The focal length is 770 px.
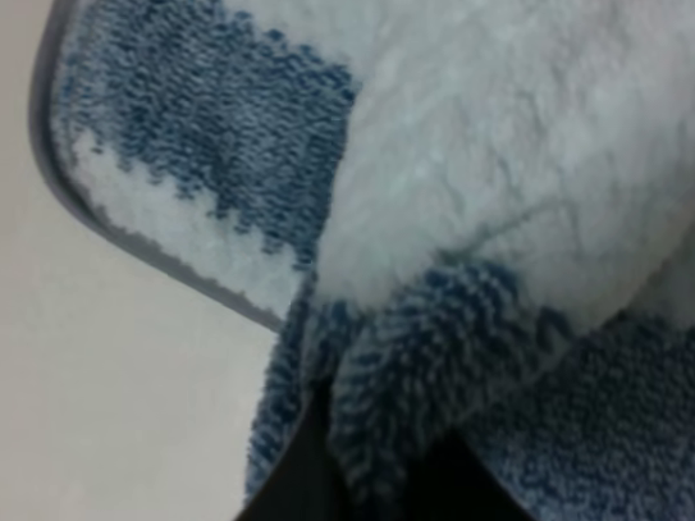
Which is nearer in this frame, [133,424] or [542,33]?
[542,33]

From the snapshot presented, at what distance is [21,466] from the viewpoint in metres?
0.23

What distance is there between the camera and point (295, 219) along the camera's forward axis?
0.18 m

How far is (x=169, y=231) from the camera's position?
0.638 feet

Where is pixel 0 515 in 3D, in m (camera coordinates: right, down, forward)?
(-0.101, 0.074, 0.229)

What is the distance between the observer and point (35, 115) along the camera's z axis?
0.660 feet

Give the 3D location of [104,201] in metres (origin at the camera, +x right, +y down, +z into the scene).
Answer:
(-0.062, -0.015, 0.199)

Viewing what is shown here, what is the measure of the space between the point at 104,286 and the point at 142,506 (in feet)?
0.20

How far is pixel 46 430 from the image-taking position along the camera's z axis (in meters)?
0.22

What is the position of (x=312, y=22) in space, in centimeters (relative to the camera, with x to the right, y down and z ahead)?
(-0.8, -5.4, 17.6)

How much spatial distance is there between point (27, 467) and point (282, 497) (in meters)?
0.16

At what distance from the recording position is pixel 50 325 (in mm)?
215

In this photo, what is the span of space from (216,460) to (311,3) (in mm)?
120

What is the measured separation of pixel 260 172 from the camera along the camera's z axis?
182 millimetres

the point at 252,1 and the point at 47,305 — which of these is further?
the point at 47,305

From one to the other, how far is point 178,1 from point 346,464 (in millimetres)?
126

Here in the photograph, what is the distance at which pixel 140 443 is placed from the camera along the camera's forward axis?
0.702 feet

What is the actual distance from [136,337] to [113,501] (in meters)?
0.05

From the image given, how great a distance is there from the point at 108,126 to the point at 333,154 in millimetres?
57

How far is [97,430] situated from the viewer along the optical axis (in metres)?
0.22
